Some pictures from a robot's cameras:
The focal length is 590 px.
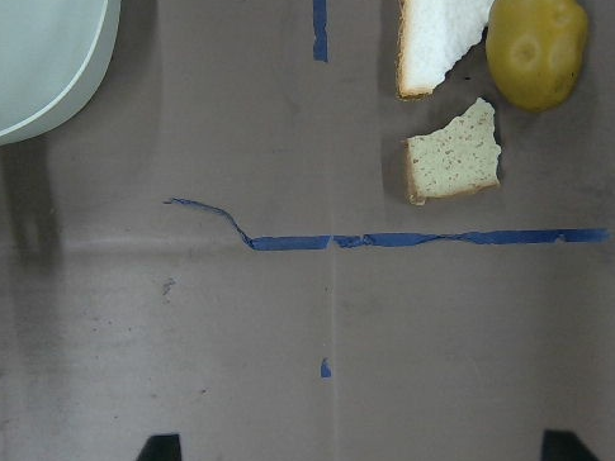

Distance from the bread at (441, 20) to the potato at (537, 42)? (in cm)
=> 7.0
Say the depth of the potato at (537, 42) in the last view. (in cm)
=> 38.7
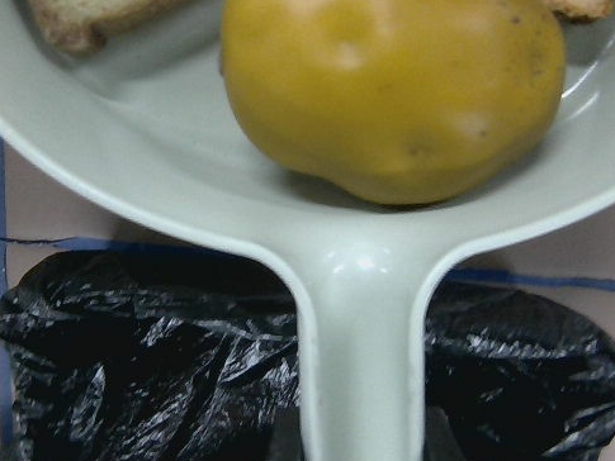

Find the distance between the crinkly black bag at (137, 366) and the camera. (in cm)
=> 35.3
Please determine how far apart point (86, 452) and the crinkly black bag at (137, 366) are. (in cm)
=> 7.1
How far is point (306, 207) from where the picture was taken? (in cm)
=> 17.4
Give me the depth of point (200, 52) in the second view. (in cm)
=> 19.6
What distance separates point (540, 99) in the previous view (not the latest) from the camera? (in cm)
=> 40.2
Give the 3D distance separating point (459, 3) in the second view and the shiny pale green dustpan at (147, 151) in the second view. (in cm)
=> 9.8
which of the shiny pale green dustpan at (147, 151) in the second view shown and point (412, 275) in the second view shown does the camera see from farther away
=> shiny pale green dustpan at (147, 151) in the second view shown
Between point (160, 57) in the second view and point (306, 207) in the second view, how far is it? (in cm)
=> 7.2
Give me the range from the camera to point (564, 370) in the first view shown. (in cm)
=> 44.4
